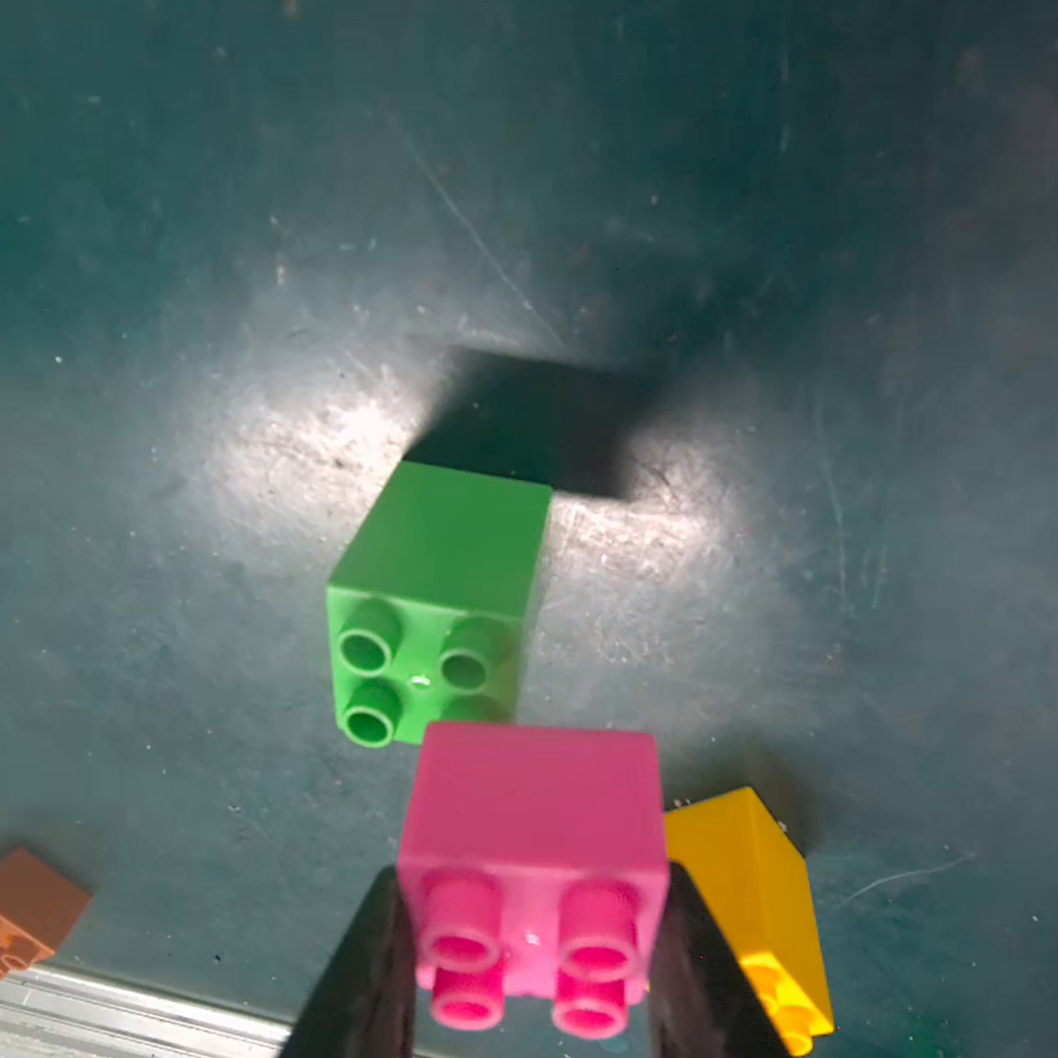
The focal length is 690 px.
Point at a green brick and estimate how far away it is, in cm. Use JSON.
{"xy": [433, 576], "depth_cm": 11.5}
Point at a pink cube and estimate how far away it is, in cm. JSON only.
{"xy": [535, 849], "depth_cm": 8.0}
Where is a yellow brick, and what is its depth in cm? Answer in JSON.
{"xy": [734, 849], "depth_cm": 16.4}
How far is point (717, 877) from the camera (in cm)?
16.1
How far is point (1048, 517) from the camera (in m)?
0.126
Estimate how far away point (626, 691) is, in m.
0.164
